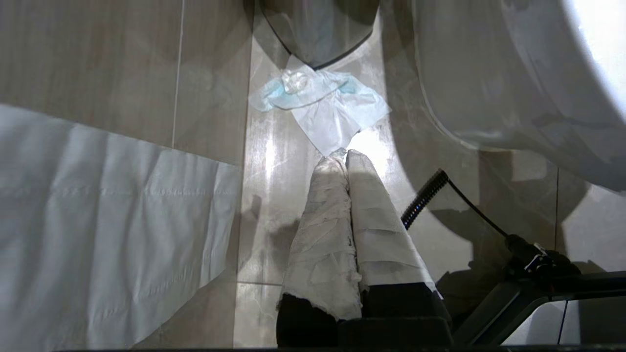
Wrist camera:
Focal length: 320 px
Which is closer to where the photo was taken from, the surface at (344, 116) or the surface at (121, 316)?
the surface at (121, 316)
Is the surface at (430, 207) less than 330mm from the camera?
no
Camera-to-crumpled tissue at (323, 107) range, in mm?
around 636mm
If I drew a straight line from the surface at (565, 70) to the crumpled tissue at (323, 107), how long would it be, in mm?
around 446mm
